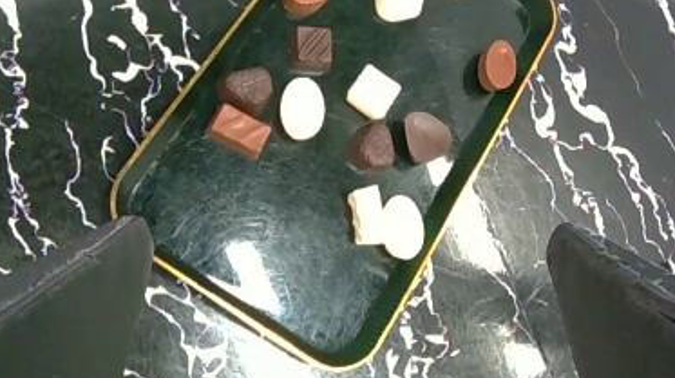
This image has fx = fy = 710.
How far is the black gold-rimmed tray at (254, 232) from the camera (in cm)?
45.8
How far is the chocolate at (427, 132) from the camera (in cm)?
46.8
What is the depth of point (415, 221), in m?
0.448
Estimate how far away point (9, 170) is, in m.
0.395
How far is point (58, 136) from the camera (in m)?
0.408
